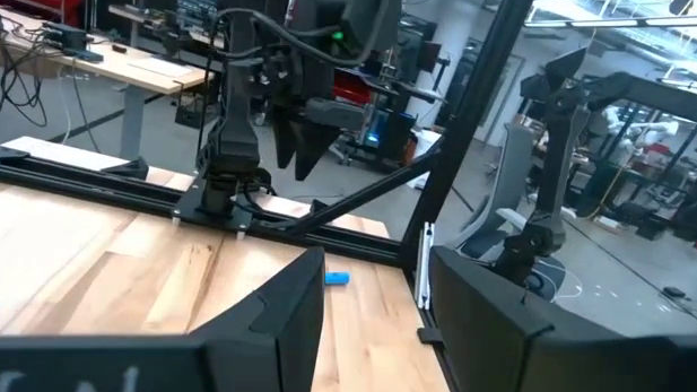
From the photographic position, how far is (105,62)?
1.697 meters

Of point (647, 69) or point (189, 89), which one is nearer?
point (189, 89)

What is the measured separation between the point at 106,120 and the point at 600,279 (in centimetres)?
465.3

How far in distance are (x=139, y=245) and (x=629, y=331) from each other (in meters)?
3.392

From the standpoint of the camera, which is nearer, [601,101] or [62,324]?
[62,324]

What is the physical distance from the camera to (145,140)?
270.4 cm

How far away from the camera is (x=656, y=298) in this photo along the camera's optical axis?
350.6 centimetres

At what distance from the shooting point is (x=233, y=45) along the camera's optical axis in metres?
0.539

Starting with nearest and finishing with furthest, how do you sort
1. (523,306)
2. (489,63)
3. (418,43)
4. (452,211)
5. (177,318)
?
(523,306), (177,318), (489,63), (452,211), (418,43)

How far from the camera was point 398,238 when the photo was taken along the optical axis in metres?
0.824

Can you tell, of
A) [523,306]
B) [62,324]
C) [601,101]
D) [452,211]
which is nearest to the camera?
[523,306]

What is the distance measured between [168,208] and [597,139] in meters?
5.400

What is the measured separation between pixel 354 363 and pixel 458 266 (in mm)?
415

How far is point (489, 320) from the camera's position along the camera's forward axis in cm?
7.0

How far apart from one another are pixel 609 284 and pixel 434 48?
3015 mm

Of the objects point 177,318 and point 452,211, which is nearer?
point 177,318

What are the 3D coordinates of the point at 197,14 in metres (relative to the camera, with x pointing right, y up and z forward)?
(-1.656, 1.989, 3.992)

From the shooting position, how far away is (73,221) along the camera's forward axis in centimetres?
52.8

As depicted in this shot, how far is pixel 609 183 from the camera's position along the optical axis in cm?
465.8

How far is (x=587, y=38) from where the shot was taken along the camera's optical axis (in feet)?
15.472

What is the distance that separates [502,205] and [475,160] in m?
3.461

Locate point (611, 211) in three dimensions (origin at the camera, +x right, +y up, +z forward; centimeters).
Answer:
(340.4, -20.6, 469.6)

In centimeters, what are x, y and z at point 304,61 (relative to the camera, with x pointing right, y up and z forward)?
(-4.5, 13.8, 37.8)
